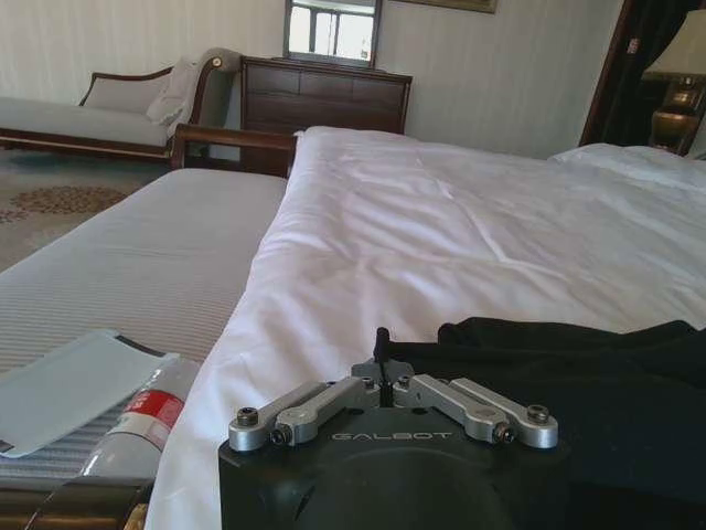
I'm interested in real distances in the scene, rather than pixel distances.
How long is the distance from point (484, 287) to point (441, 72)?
3.39 m

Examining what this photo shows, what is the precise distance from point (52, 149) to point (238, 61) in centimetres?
146.7

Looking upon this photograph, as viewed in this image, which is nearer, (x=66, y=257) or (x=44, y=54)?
(x=66, y=257)

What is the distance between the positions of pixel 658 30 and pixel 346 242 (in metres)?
3.83

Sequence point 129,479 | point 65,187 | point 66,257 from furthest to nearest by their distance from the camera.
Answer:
point 65,187
point 66,257
point 129,479

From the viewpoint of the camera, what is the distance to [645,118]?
10.972ft

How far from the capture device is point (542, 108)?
139.01 inches

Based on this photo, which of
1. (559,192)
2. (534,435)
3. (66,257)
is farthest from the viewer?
(559,192)

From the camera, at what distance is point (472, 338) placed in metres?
0.34

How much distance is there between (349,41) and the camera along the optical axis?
325.5 cm

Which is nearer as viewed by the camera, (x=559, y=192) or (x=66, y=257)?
(x=66, y=257)

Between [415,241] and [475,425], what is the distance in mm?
480

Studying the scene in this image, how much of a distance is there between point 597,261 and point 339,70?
2.71 m

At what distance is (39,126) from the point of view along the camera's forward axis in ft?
9.06

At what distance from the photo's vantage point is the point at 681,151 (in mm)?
2424

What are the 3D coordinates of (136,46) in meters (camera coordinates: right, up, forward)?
(-1.645, 1.677, 3.236)

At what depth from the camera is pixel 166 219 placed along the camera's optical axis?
41.47 inches

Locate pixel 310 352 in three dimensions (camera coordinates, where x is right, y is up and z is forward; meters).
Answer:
(-0.034, -0.062, 0.330)

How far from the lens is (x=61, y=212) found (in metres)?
2.25

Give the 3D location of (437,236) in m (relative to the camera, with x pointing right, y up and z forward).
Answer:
(0.116, 0.048, 0.619)

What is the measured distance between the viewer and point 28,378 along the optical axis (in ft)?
1.62

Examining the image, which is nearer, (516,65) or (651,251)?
(651,251)

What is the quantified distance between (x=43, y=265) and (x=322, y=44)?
3.02 metres
